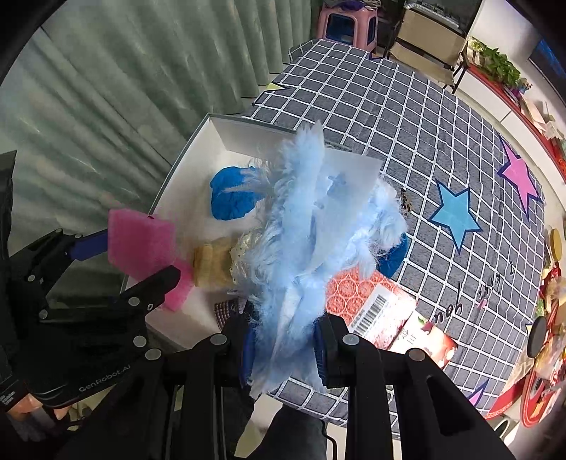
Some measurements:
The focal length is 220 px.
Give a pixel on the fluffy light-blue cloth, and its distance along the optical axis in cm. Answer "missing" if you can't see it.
column 318, row 230, 7.9 centimetres
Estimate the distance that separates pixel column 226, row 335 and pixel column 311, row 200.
My estimate is 6.2 centimetres.
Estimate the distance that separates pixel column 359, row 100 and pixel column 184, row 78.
Looks like 64.6 centimetres.
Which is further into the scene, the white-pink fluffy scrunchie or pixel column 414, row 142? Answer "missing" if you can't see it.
missing
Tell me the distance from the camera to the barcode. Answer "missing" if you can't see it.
It's 14.6 centimetres away.
